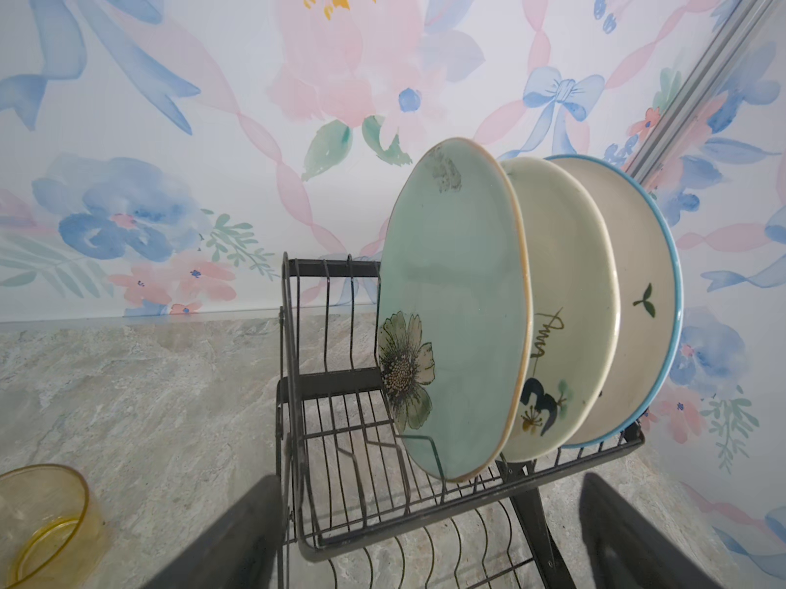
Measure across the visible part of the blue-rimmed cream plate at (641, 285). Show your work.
Actual size: about 14.5 cm
Opposite edges: (613, 166), (627, 424)
Apparent size = sqrt((627 - 613)^2 + (424 - 166)^2) = 258 px
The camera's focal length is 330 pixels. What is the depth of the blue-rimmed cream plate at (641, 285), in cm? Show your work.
Depth = focal length * actual size / apparent size = 330 * 14.5 / 258 = 18.5 cm
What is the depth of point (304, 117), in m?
0.402
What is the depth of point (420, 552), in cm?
36.6
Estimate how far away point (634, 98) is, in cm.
54.9
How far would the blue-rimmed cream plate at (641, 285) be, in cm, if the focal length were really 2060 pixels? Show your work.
Depth = focal length * actual size / apparent size = 2060 * 14.5 / 258 = 115.8 cm
